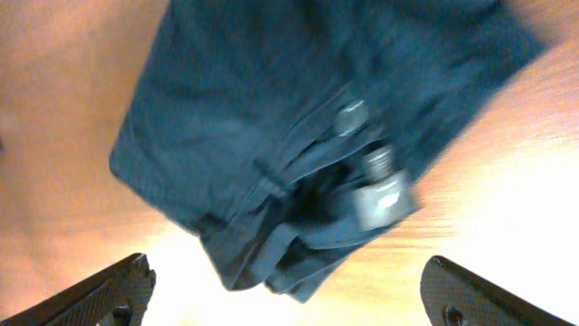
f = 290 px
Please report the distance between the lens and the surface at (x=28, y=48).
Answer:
415 millimeters
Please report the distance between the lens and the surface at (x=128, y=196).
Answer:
401 millimeters
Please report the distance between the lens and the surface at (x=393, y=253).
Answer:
263 millimeters
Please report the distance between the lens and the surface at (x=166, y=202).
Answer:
340 millimeters
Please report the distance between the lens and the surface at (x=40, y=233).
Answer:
534 millimeters
